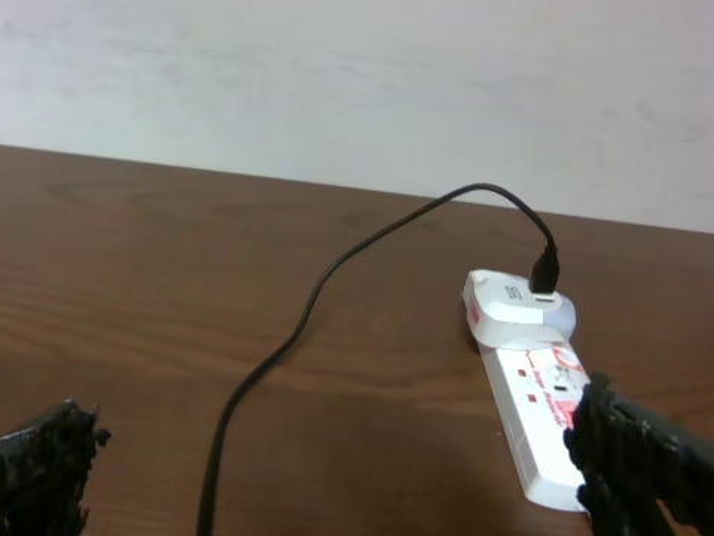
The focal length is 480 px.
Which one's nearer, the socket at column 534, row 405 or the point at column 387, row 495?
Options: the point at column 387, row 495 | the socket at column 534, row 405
the point at column 387, row 495
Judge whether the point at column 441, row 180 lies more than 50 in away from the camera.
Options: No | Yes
No
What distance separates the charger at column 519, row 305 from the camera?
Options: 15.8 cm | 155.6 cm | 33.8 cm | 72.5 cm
33.8 cm
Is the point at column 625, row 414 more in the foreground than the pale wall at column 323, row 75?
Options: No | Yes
Yes
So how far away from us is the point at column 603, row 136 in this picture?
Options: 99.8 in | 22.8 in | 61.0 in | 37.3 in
22.8 in
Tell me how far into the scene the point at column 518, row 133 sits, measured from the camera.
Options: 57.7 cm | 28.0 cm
57.7 cm
